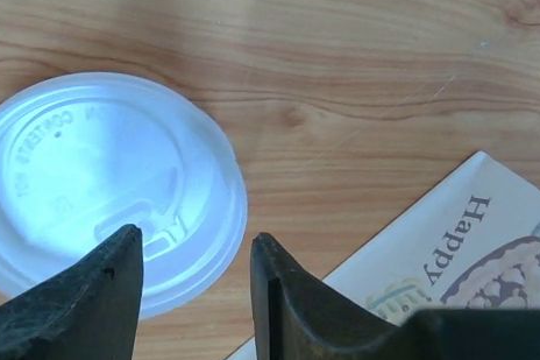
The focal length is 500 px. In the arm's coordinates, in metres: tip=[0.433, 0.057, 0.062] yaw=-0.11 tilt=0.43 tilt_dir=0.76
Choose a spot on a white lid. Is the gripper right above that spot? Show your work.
White lid: at (98, 155)
Going straight down, the gripper lands at: (174, 185)
Offset right in the picture ≈ -0.024 m
Offset up in the picture ≈ 0.014 m
Picture right, in the arm's axes = (cos(yaw), sin(yaw)) = (cos(-0.11), sin(-0.11)) = (0.994, -0.110)
Picture up, in the arm's axes = (-sin(yaw), cos(yaw)) = (0.110, 0.994)
Move = offset right * picture right + offset up * picture up = -0.024 * (0.994, -0.110) + 0.014 * (0.110, 0.994) = (-0.022, 0.017) m
New position = tip + move = (0.433, 0.057) + (-0.022, 0.017) = (0.411, 0.074) m
Length of the move = sqrt((-0.022)^2 + 0.017^2) = 0.028 m
Lined up (within 0.02 m)? 0.028 >= 0.02, so no
